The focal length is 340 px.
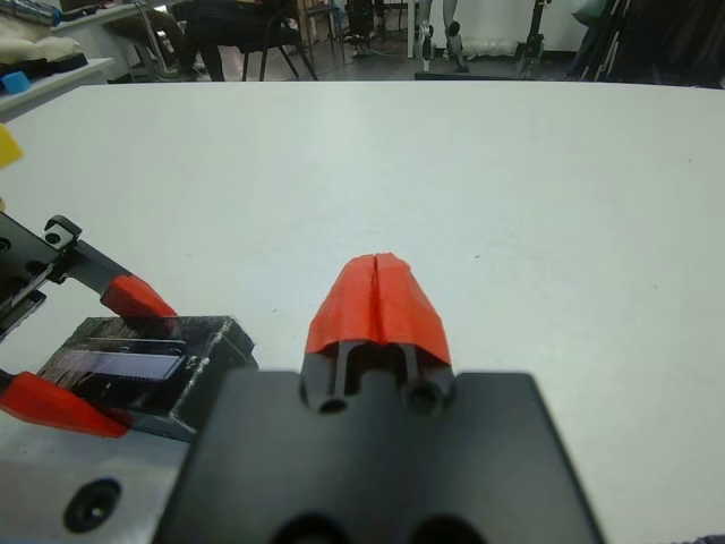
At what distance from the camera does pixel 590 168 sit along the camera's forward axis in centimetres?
32.0

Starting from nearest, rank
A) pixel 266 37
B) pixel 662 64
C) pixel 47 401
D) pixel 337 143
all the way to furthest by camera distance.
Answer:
pixel 47 401
pixel 337 143
pixel 662 64
pixel 266 37

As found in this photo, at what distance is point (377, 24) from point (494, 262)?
443.5cm

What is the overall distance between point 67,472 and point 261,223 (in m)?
0.21

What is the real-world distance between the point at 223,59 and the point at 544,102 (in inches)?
129.89

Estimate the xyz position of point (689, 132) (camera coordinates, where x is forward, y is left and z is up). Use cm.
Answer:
(36.0, -34.6, 17.6)

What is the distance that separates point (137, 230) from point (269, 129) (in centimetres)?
22.5

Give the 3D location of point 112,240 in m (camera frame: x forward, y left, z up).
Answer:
(0.299, 0.232, 0.047)

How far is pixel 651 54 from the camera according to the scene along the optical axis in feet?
6.09

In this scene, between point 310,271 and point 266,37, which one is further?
point 266,37

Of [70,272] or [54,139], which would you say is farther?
[54,139]

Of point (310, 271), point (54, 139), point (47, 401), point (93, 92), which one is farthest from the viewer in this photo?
point (93, 92)

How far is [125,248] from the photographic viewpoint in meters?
0.29

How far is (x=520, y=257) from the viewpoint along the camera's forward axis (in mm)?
244

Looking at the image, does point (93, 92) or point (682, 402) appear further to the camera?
point (93, 92)

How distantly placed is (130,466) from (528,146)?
422mm

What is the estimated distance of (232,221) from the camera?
11.98 inches

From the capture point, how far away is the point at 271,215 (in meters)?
0.31

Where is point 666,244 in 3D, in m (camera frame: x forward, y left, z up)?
(0.242, -0.212, 0.035)

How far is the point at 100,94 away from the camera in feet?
2.14

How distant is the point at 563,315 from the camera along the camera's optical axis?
20.6 cm

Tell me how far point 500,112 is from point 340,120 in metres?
0.21

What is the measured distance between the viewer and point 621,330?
0.20 metres
